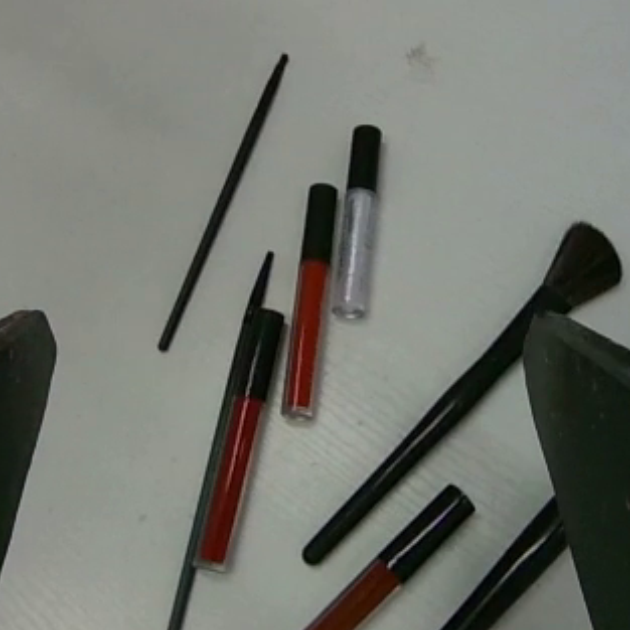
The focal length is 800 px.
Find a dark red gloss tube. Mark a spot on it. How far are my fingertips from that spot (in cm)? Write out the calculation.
Where the fingertips would meet: at (283, 329), depth: about 14.9 cm
Dark red gloss tube: at (270, 323), depth: about 32.8 cm
Forward = object depth - fingertip depth = 32.8 - 14.9 = 17.9 cm
Right of the fingertips: about -0.5 cm
Down from the fingertips: about 2.2 cm
Straight-line distance = sqrt(forward^2 + right^2 + down^2) = sqrt(17.9^2 + (-0.5)^2 + 2.2^2) = 18.0 cm
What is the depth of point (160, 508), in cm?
31.1
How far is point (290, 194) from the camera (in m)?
0.367
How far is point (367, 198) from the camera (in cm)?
34.8
